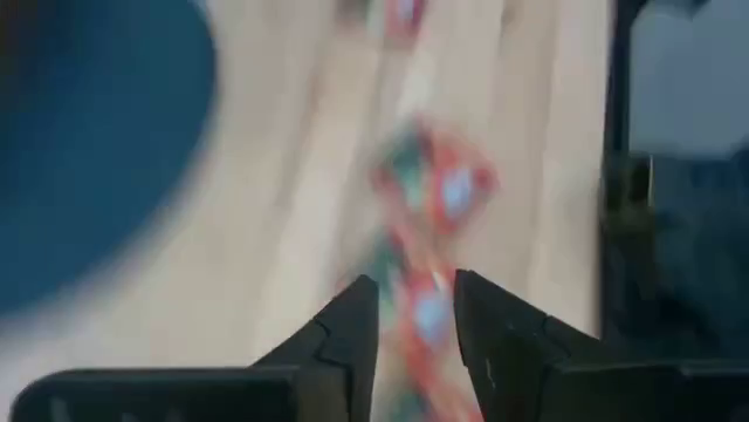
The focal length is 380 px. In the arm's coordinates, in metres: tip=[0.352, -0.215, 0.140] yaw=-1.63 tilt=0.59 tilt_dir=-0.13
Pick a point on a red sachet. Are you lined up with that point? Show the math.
Red sachet: pixel (427, 310)
Where the gripper would land: (383, 295)
Gap right in the image ≈ 0.028 m
Gap up in the image ≈ -0.008 m
Image right, in the arm's axes = (cos(yaw), sin(yaw)) = (cos(-1.63), sin(-1.63)) = (-0.059, -0.998)
Image up, in the arm's axes = (-sin(yaw), cos(yaw)) = (0.998, -0.059)
Move = gap right * image right + gap up * image up = 0.028 * (-0.059, -0.998) + (-0.008) * (0.998, -0.059) = (-0.010, -0.027) m
New position = tip + move = (0.352, -0.215) + (-0.010, -0.027) = (0.342, -0.242) m
Length of the move = sqrt((-0.010)^2 + (-0.027)^2) = 0.029 m
Lined up (within 0.02 m)? 0.029 >= 0.02, so no
